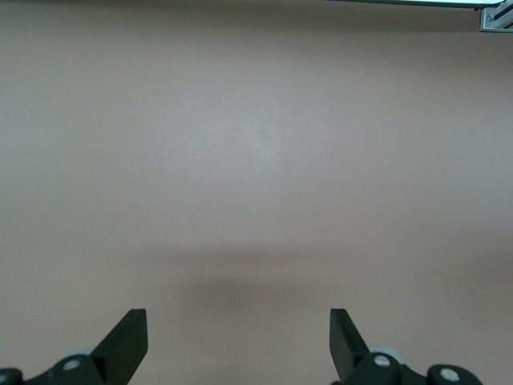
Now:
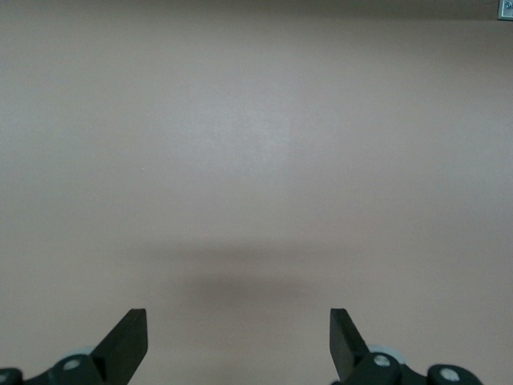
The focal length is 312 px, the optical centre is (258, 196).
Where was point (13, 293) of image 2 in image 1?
[16, 303]
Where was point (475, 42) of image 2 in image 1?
[459, 52]
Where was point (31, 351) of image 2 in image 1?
[35, 359]
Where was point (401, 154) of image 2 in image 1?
[390, 162]
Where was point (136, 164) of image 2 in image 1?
[133, 177]
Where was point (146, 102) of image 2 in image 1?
[142, 116]
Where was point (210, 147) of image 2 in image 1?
[204, 158]
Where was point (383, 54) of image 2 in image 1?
[370, 66]
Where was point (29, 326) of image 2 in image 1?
[32, 334]
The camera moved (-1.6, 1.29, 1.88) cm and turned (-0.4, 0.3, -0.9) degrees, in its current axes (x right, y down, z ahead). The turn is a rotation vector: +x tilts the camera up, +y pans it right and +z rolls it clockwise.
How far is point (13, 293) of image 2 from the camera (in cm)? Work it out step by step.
In image 1: (16, 303)
Lens distortion: small
Without the rotation = (16, 303) rotated by (0.4, -0.3, 0.9) degrees = (12, 297)
Parallax in y = 297 - 293 = 4 px, too small to triangulate
Estimated depth ≈ 57.3 cm
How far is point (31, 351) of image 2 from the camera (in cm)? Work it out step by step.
In image 1: (35, 359)
Lens distortion: small
Without the rotation = (35, 359) rotated by (0.4, -0.3, 0.9) degrees = (31, 353)
Parallax in y = 353 - 351 = 2 px, too small to triangulate
Estimated depth ≈ 58.0 cm
